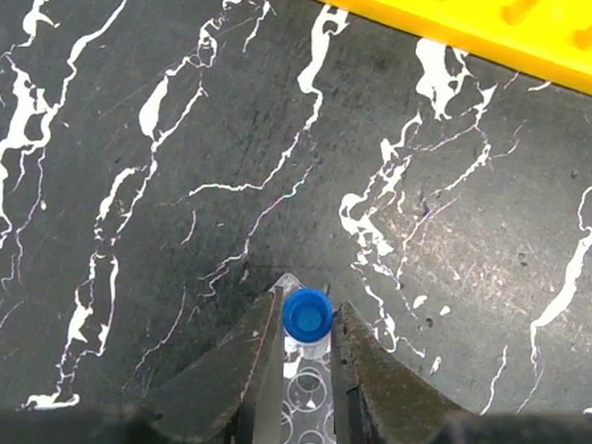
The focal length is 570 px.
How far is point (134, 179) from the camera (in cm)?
25.5
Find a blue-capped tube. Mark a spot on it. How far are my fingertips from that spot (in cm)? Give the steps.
Where the fingertips would meet: pixel (306, 312), depth ≈ 14.9 cm
Blue-capped tube: pixel (307, 312), depth ≈ 13.0 cm
Forward = object depth − fingertip depth = 13.0 − 14.9 = -1.9 cm
Right of the fingertips ≈ 0.1 cm
Down from the fingertips ≈ -0.2 cm
Total distance = √(forward² + right² + down²) = √((-1.9)² + 0.1² + (-0.2)²) = 1.9 cm
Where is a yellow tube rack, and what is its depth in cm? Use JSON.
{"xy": [506, 15], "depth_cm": 23.9}
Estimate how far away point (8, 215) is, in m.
0.256
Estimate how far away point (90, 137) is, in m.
0.256
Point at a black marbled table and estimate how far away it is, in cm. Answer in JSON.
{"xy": [29, 186], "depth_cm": 25.6}
